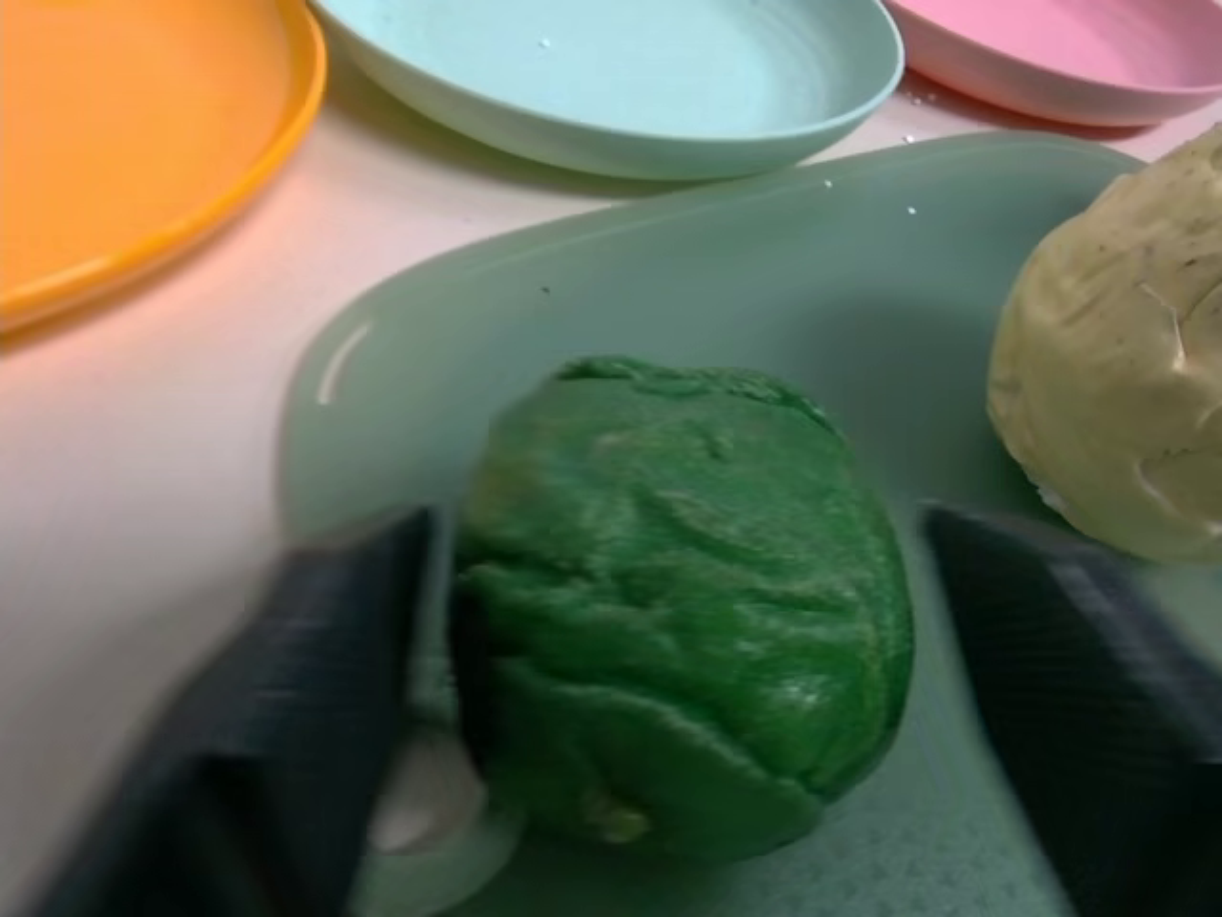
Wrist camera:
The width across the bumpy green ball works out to 5.1 cm.
